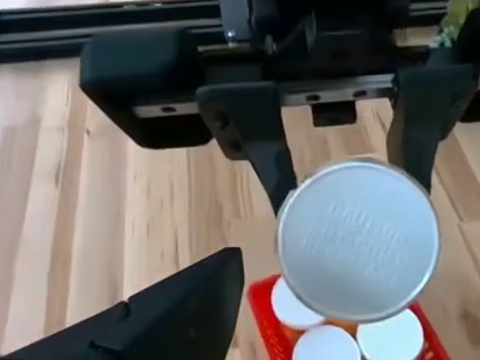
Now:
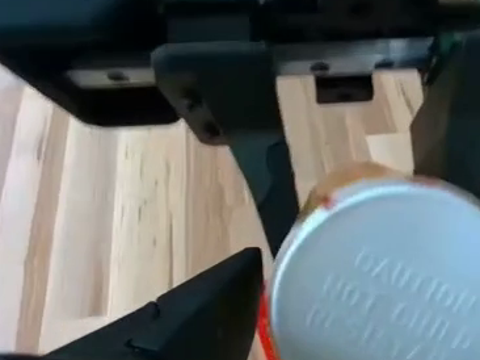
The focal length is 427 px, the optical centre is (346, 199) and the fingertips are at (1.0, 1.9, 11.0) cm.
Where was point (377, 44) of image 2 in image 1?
[353, 79]
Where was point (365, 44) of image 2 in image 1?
[344, 80]
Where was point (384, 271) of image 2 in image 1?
[348, 215]
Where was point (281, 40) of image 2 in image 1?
[284, 79]
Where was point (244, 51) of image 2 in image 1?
[259, 86]
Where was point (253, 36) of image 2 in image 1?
[265, 77]
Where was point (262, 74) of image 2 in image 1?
[272, 102]
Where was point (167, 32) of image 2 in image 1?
[205, 77]
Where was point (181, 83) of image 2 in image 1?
[216, 110]
